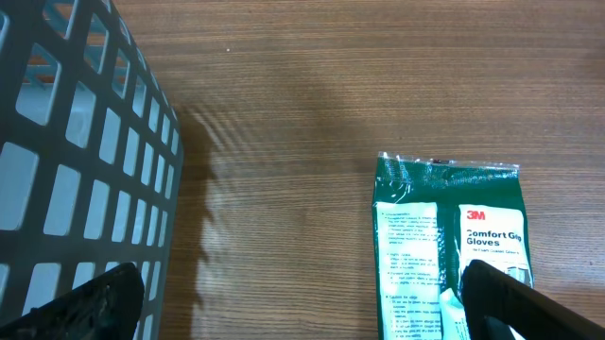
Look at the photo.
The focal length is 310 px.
Query: If the gripper is at the image centre, which way, right or left, must it move in the image to reach the packet at column 448, row 208?
Result: Right.
Query: Moving the dark grid-walled basket at column 91, row 155 away from the photo's centre by pulling: which side is the puller on, right or left?
Result: Left.
